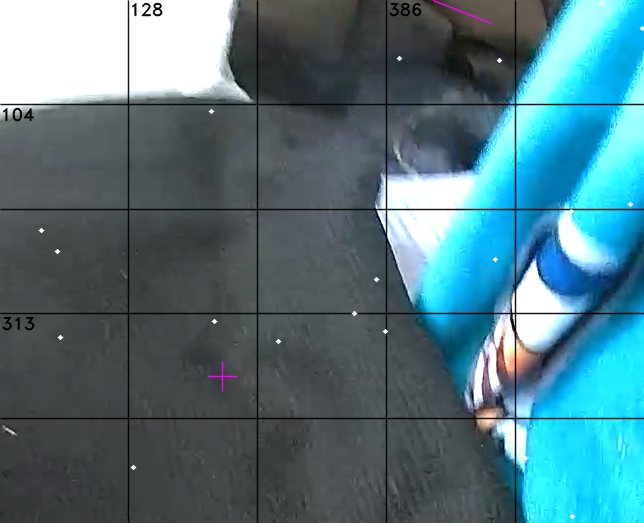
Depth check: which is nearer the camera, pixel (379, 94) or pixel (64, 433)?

pixel (64, 433)

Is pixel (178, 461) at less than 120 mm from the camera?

no

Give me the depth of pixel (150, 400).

184 mm

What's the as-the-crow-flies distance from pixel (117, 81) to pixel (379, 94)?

309 mm

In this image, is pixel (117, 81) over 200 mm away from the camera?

yes

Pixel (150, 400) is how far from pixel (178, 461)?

20 mm

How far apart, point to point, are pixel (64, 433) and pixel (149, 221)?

84 mm

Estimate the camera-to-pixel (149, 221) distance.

233 mm

